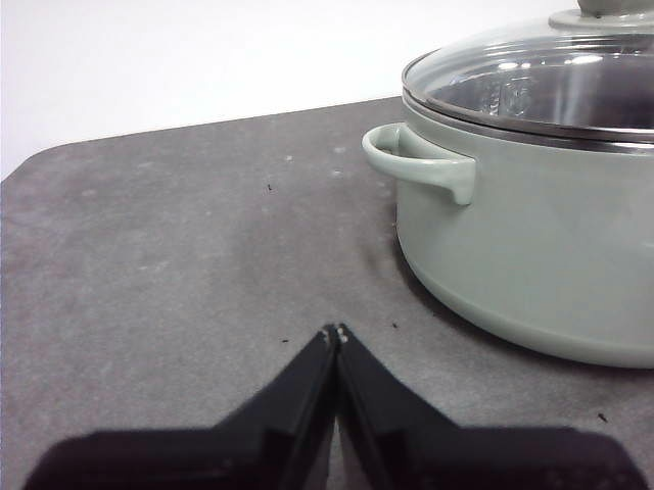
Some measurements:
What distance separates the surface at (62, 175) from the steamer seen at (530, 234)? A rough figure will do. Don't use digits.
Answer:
sixty centimetres
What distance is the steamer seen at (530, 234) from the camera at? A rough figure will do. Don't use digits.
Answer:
twenty-two centimetres
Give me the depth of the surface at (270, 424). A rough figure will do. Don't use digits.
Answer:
eight centimetres
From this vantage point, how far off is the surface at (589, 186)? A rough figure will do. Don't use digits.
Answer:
twenty centimetres
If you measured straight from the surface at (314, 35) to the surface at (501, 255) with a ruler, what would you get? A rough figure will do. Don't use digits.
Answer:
sixty centimetres
